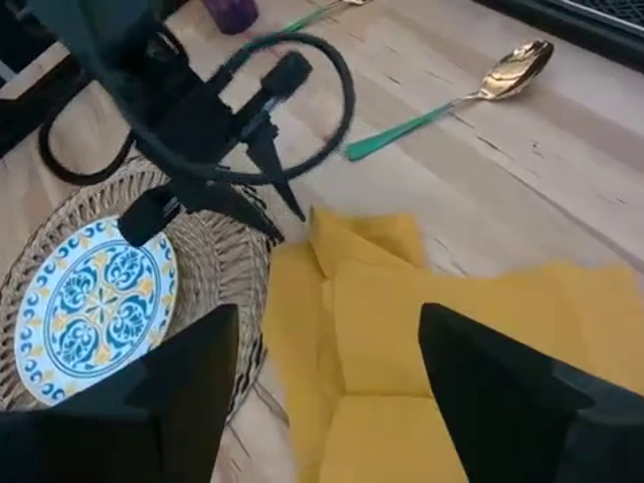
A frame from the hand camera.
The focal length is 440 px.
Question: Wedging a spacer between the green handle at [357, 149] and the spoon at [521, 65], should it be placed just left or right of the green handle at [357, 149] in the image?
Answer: Right

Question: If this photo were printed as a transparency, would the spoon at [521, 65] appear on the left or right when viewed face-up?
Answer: Right

